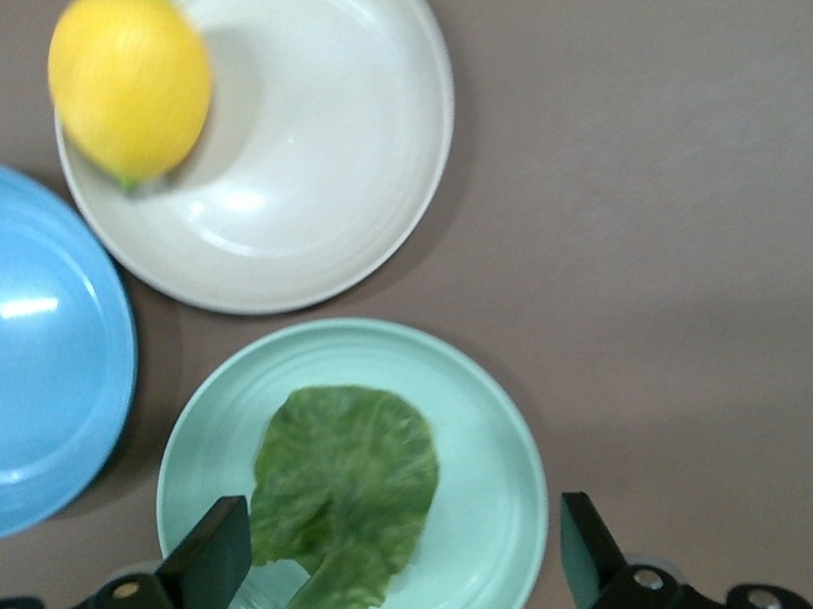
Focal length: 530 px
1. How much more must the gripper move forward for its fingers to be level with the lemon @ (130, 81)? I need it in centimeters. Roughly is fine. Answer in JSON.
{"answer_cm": 8}
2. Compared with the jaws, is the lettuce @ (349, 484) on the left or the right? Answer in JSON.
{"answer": "left"}
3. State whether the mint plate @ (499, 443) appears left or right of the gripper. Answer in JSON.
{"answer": "right"}
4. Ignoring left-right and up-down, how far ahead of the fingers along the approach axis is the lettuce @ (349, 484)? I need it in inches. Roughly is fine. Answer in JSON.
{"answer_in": 4}
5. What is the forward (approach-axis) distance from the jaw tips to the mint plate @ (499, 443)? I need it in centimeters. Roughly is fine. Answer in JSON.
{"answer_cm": 10}
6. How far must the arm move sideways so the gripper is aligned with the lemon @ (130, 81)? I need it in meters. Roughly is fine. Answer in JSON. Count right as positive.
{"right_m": -0.12}
